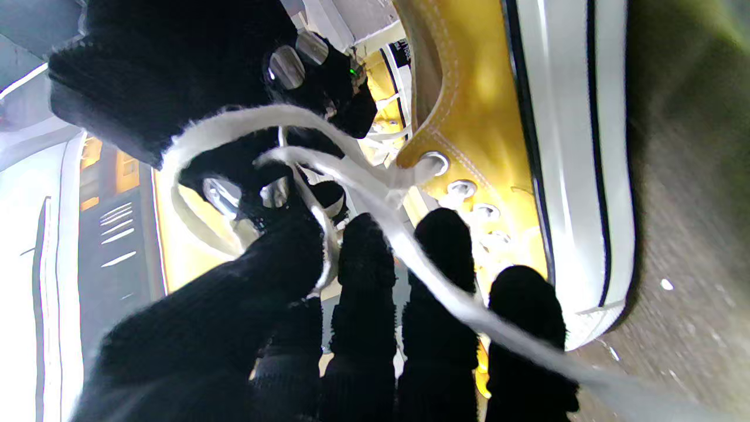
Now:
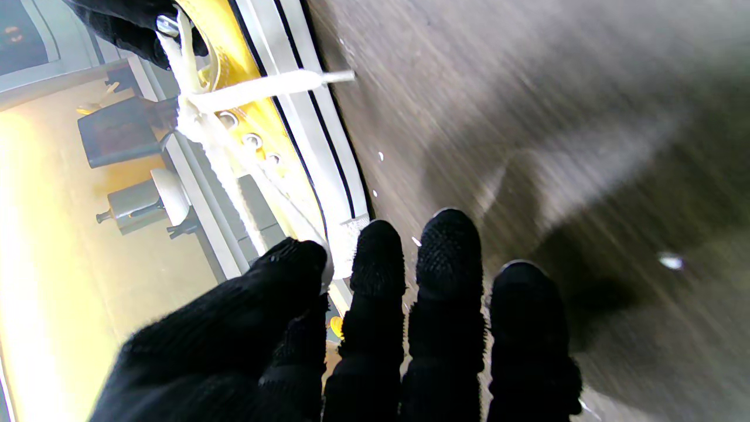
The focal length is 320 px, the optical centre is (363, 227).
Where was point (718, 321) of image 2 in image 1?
out of view
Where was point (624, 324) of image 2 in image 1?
out of view
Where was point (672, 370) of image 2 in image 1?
out of view
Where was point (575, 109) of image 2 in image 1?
out of view
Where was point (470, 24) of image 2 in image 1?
out of view
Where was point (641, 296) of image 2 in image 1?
out of view
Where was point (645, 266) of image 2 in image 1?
out of view
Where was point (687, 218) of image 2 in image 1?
out of view
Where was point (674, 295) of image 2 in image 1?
out of view
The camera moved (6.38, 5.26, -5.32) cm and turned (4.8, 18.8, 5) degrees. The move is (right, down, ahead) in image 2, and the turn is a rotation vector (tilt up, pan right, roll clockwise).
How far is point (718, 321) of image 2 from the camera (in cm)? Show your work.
Match in image 1: out of view, so can't triangulate
Depth by eye ≈ 6.5 cm
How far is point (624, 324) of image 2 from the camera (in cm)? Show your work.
Match in image 1: out of view, so can't triangulate
Depth by eye ≈ 8.7 cm
